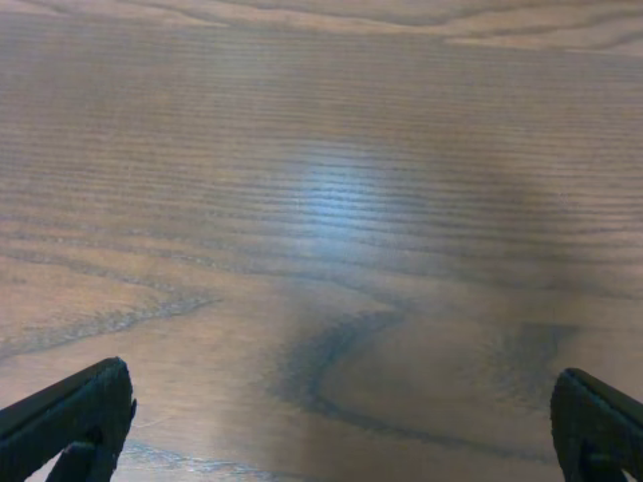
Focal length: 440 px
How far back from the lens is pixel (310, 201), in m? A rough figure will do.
0.21 m
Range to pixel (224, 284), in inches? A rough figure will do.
8 in
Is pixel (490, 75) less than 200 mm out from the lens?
No
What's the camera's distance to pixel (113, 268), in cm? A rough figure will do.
20 cm
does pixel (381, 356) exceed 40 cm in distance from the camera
No
